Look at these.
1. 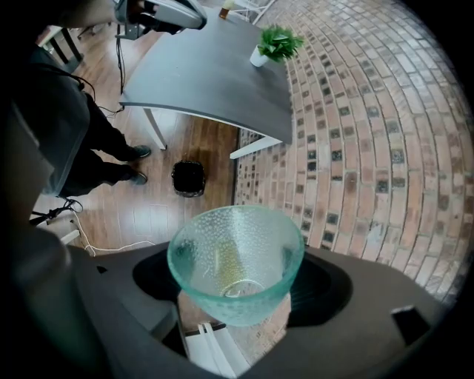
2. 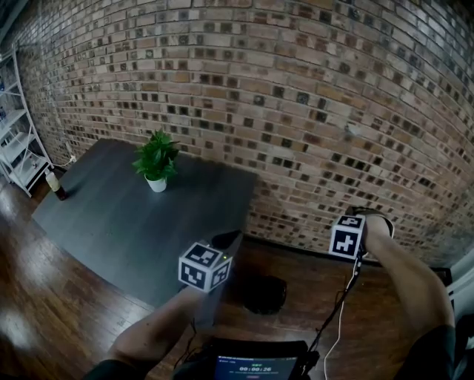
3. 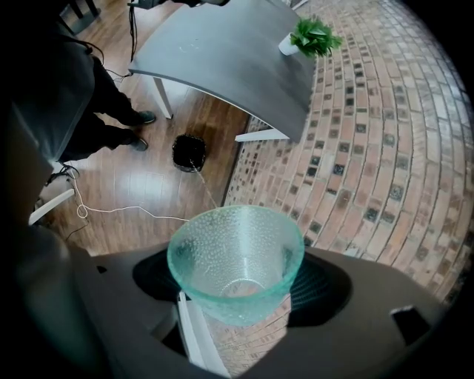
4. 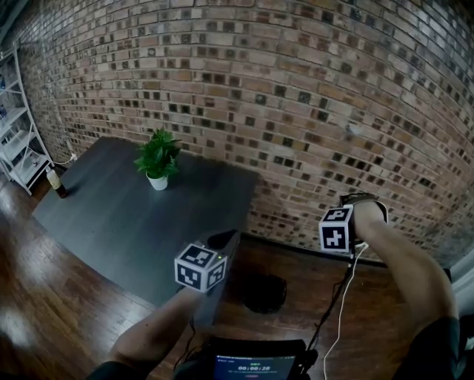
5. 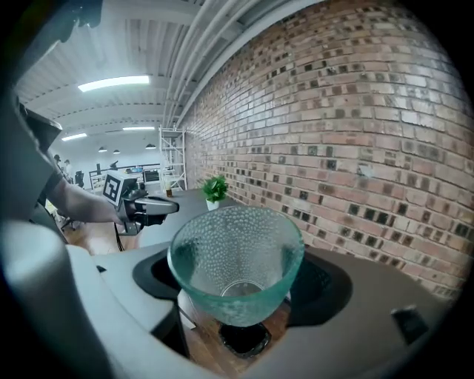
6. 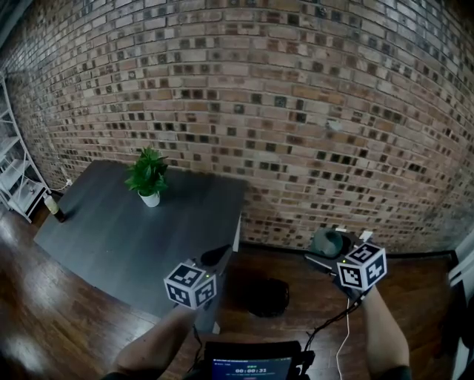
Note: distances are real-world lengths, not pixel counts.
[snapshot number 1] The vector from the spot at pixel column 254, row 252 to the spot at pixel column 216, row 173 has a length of 111 centimetres.
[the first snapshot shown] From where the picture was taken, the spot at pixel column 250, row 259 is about 11 centimetres away.
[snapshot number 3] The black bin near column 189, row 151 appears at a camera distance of 94 centimetres.
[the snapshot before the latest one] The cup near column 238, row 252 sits 10 centimetres from the camera.
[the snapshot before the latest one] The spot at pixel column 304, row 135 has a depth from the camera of 50 centimetres.
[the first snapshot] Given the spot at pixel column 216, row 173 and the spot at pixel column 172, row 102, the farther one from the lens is the spot at pixel column 216, row 173.
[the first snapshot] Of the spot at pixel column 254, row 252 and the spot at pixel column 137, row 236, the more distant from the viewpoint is the spot at pixel column 137, row 236.
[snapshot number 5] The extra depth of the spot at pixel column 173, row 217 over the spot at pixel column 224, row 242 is 65 centimetres.
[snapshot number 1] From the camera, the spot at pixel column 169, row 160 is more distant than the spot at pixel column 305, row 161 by 49 centimetres.
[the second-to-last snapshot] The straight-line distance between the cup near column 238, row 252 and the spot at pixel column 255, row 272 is 3 centimetres.
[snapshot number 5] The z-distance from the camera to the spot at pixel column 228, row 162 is 110 centimetres.
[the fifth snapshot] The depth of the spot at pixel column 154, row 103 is 252 centimetres.
